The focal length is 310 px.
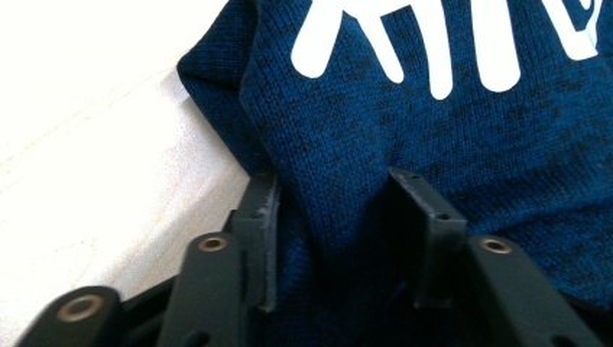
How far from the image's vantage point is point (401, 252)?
0.085 meters

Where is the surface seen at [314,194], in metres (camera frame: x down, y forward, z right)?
(0.006, 0.085, 0.002)

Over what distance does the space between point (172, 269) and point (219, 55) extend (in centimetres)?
6.8

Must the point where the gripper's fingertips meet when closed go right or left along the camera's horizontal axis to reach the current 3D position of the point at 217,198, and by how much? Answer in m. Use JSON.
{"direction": "left", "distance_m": 0.041}

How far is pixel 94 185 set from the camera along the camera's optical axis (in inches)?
3.94

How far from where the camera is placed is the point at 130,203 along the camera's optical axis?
0.333ft

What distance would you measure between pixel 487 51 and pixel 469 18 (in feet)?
0.045

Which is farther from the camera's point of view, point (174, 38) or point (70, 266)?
point (174, 38)

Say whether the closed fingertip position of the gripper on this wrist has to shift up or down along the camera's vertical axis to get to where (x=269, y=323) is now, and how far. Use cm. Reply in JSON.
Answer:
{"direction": "down", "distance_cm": 3.2}

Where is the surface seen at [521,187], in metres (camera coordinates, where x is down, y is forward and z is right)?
(0.005, 0.112, 0.077)

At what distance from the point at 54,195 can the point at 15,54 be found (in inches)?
2.00

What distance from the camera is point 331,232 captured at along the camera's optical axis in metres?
0.087

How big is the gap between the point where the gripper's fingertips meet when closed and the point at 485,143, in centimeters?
5.9

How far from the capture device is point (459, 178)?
114 millimetres

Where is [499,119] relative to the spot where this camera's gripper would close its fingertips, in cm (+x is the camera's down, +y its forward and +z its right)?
(-2.8, 0.2, 6.2)

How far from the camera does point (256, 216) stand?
2.84 inches

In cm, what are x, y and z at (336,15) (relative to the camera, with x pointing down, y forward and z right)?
(-4.6, 9.0, 0.8)

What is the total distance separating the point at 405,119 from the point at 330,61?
0.034m

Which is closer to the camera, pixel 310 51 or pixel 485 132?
pixel 310 51

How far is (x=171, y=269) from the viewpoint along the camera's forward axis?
0.328ft

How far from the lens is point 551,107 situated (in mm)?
115

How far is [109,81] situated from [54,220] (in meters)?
0.050

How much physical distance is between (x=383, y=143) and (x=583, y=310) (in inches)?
2.35

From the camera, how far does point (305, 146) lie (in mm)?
84

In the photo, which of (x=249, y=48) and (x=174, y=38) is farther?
(x=174, y=38)
